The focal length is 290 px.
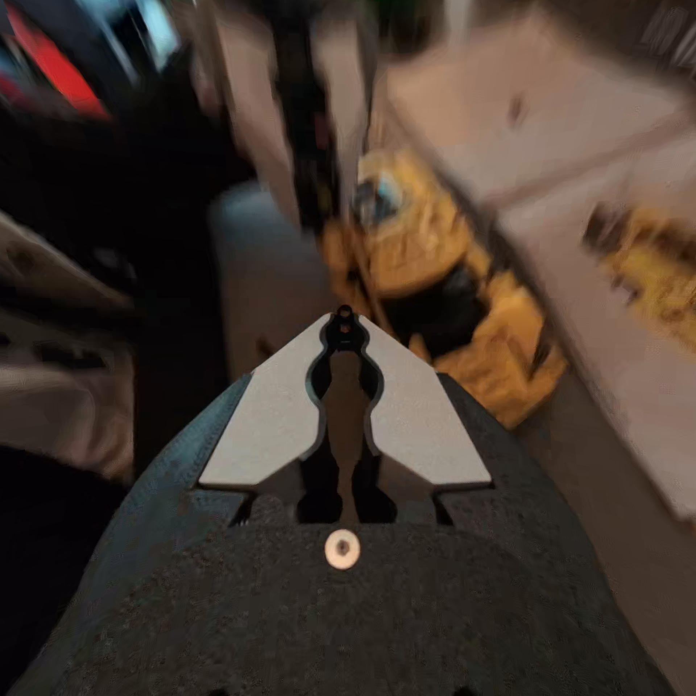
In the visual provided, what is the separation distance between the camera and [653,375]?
0.209m

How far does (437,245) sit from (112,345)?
36.3cm

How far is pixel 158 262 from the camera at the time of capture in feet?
1.111

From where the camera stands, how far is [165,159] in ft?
0.834

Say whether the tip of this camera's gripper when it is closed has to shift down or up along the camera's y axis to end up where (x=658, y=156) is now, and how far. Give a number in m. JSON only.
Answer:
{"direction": "up", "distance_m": 0.141}

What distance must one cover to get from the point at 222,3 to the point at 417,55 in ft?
1.193

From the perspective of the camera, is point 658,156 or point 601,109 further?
point 601,109

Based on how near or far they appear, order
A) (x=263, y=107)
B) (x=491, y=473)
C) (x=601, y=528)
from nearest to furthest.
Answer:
(x=491, y=473)
(x=263, y=107)
(x=601, y=528)

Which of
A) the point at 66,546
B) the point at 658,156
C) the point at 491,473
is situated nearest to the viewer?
the point at 491,473

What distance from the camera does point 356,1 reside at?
6.00 inches

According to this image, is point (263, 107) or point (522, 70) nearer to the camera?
point (263, 107)

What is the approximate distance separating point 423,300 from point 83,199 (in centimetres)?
32.9

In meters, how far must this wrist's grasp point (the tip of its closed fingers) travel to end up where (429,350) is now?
0.089

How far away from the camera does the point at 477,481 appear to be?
0.064 m

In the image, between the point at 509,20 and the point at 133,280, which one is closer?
the point at 133,280

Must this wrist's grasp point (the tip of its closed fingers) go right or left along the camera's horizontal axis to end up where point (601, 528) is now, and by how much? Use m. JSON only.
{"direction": "right", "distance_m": 0.167}

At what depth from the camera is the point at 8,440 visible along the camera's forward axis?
23.1 centimetres

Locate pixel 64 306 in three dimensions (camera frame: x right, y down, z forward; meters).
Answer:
(-0.288, -0.042, 0.297)

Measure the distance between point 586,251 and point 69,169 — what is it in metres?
0.446

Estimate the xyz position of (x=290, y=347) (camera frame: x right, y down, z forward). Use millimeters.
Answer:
(-21, 0, 109)

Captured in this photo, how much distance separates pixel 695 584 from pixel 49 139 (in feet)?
1.863

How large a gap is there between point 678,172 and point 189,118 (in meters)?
0.385

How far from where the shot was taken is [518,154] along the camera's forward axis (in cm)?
28.3

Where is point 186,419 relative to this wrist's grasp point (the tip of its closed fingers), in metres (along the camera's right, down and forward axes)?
(-0.146, 0.080, 0.113)

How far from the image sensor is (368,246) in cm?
22.4

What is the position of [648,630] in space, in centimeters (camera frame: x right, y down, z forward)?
(17.8, 16.8, 17.3)

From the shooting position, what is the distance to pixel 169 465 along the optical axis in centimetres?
6.8
